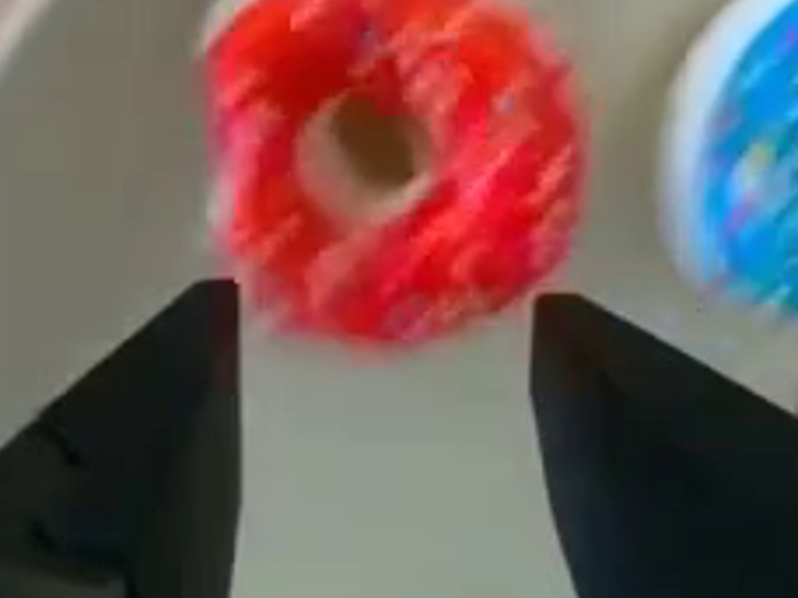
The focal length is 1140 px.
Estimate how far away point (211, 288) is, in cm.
10.6
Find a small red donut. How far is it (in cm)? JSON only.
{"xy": [379, 29], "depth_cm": 12.4}
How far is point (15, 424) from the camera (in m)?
0.14
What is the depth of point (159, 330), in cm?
9.4
